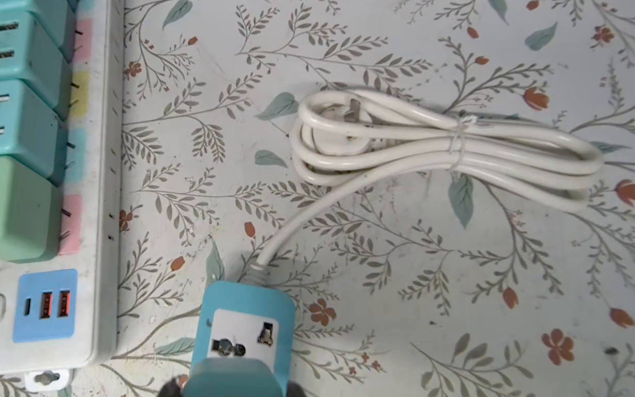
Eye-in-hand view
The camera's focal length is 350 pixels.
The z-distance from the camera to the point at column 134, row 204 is 21.2 centimeters.
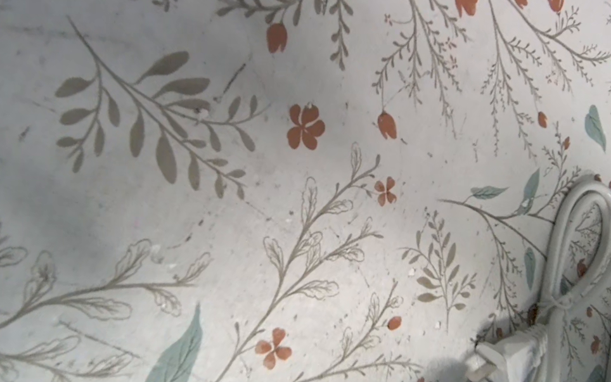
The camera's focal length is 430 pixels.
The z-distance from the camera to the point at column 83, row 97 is 13.3 centimeters.
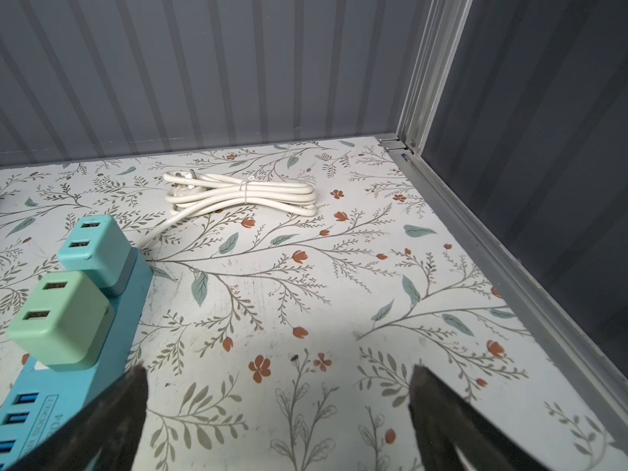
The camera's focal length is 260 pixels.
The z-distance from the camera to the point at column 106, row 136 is 39.1 centimeters.
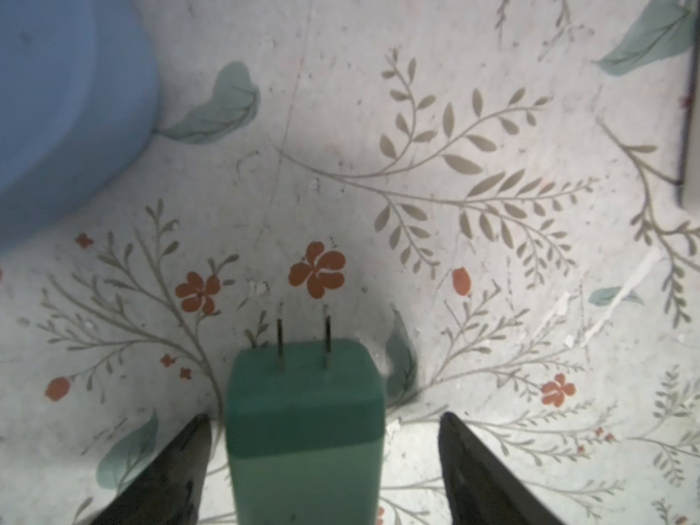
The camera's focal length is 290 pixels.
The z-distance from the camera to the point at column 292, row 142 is 8.1 centimeters.
